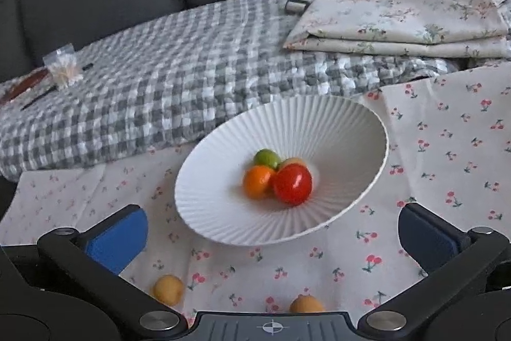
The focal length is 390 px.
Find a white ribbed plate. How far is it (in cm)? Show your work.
Pixel: (340, 138)
Endpoints: (179, 212), (384, 128)
Span in pixels = sqrt((384 - 179)**2 + (212 - 128)**2) = 222 px
Actual span ~ 21.2 cm
Distance = focal length * actual span / span in pixels = 390 * 21.2 / 222 = 37.2 cm
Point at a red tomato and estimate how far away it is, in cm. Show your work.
Pixel: (292, 182)
Endpoints: (291, 164), (293, 205)
Span in pixels = sqrt((293 - 291)**2 + (205 - 164)**2) = 41 px
Actual span ~ 3.8 cm
Distance = focal length * actual span / span in pixels = 390 * 3.8 / 41 = 36.1 cm
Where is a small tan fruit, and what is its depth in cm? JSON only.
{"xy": [167, 288], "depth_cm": 30.2}
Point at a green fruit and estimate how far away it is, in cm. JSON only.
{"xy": [266, 157], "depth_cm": 40.5}
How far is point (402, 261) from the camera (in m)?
0.281
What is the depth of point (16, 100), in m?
0.873
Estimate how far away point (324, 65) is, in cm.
50.1
